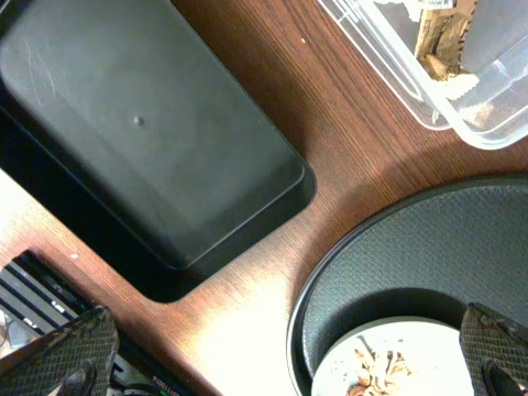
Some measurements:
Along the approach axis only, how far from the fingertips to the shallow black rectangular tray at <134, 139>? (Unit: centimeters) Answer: Still 22.3 cm.
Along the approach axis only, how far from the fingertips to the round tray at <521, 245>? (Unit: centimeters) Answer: Still 19.9 cm.
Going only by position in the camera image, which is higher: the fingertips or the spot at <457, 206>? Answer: In the camera image, the spot at <457, 206> appears higher than the fingertips.
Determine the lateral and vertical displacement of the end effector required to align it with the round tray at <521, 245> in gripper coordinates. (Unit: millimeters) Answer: Go 210 mm right and 107 mm down.
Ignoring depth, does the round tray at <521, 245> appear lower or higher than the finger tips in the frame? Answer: The round tray at <521, 245> is higher in the frame.
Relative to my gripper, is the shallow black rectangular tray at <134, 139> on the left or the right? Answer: I'd say left.
